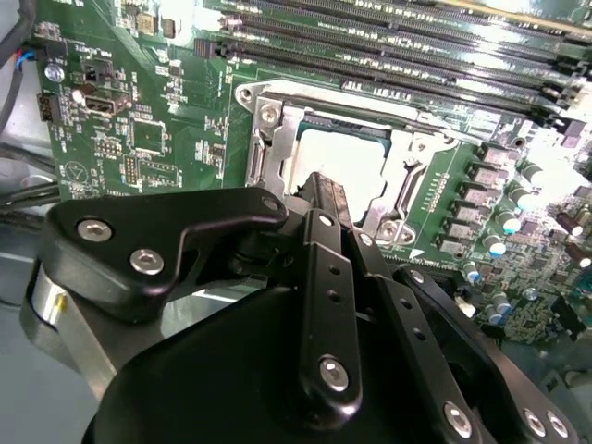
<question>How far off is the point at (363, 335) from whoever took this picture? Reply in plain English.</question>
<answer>The distance between the lens and the point at (363, 335) is 9.0 centimeters.</answer>
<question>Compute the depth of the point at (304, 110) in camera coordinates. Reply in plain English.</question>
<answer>The picture puts the point at (304, 110) at a depth of 16.1 centimeters.</answer>
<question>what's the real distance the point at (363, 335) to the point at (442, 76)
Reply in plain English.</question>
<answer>Measured point to point, the point at (363, 335) and the point at (442, 76) are 11.7 centimeters apart.</answer>
